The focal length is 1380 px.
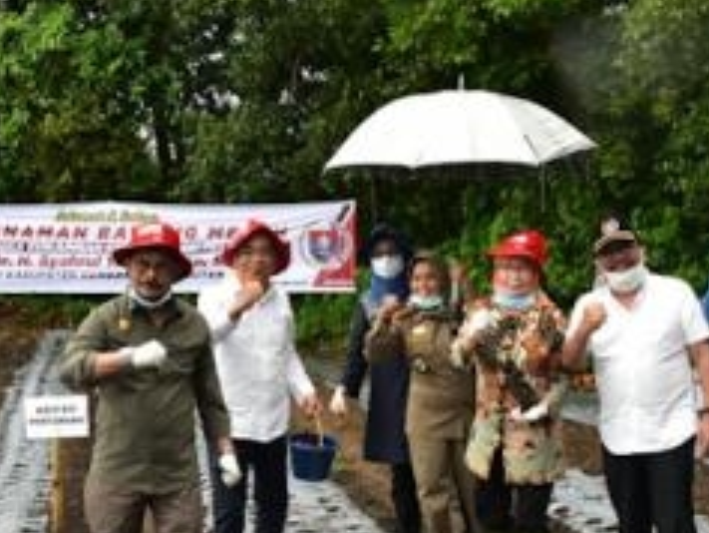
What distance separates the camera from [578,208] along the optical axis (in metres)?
13.9

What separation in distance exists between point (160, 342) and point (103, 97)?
14.6m

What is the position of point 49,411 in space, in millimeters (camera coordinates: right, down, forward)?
(-1470, 700, 6557)

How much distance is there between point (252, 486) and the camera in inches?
225

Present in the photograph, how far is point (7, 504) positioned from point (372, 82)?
372 inches

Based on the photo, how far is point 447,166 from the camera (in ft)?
28.6

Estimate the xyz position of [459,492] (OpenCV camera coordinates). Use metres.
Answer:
(0.44, 0.96, 5.93)

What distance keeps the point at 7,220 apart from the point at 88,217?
78 cm

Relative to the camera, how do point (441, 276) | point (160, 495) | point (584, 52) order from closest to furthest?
point (160, 495) → point (441, 276) → point (584, 52)

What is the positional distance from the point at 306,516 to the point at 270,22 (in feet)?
33.2

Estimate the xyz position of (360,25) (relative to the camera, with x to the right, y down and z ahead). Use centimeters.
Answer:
(6, -280, 1628)

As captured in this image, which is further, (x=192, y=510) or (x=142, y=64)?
(x=142, y=64)

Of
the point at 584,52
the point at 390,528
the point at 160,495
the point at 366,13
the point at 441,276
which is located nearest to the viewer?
the point at 160,495

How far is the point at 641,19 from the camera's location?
1130 cm

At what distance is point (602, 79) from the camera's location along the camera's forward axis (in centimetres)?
1303

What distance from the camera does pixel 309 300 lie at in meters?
17.3

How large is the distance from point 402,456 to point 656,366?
56.8 inches

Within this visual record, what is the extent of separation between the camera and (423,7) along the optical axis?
14.0m

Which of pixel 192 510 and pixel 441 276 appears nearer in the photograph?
pixel 192 510

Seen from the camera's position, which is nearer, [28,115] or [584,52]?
[584,52]

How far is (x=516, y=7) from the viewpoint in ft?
42.4

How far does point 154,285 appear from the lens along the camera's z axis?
462 cm

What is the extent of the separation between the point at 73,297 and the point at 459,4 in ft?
27.8
